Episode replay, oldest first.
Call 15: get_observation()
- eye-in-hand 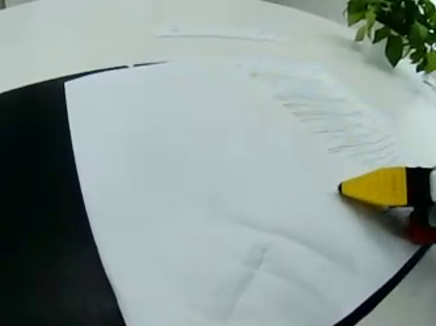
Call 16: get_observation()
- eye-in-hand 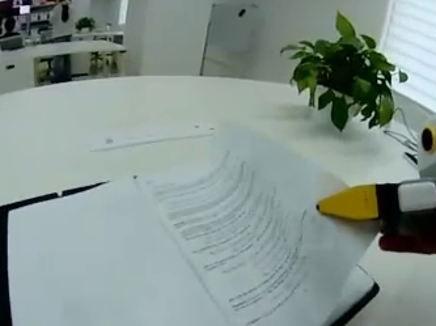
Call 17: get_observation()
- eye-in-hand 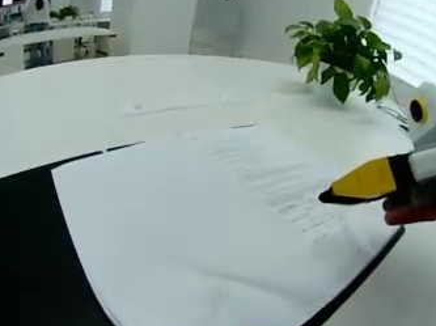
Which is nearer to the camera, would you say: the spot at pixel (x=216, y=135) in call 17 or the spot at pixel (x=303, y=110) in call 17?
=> spot at pixel (x=216, y=135) in call 17
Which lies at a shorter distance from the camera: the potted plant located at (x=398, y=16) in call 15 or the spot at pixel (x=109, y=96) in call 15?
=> spot at pixel (x=109, y=96) in call 15
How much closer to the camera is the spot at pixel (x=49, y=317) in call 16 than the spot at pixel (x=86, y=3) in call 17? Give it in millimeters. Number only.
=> 5496
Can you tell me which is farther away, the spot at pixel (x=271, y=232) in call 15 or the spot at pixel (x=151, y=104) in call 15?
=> spot at pixel (x=151, y=104) in call 15
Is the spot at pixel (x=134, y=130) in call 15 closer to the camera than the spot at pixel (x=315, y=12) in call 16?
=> yes
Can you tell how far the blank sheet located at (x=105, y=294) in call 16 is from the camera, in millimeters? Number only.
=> 213
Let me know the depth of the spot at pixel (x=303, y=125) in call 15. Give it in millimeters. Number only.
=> 259
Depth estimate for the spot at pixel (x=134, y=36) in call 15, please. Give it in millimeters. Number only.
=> 385
